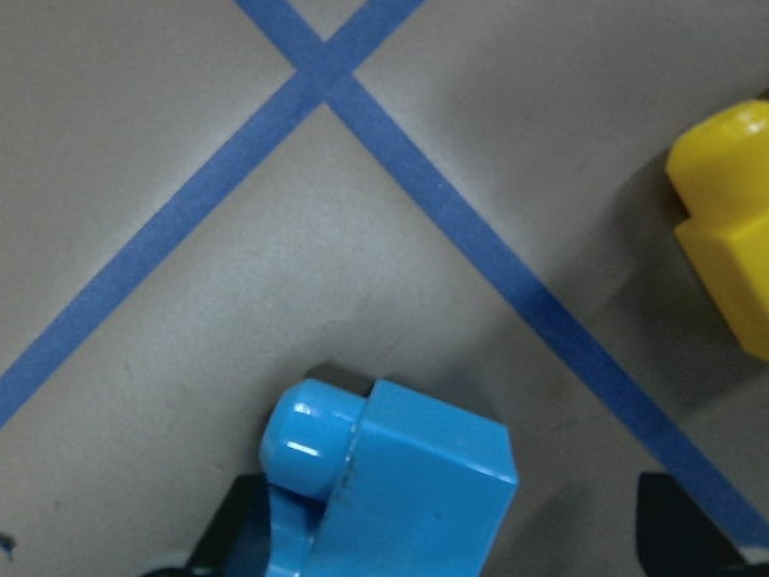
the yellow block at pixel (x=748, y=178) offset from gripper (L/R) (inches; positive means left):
-2.3
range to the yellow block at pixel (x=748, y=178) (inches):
5.0
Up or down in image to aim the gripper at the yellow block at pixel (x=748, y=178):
up
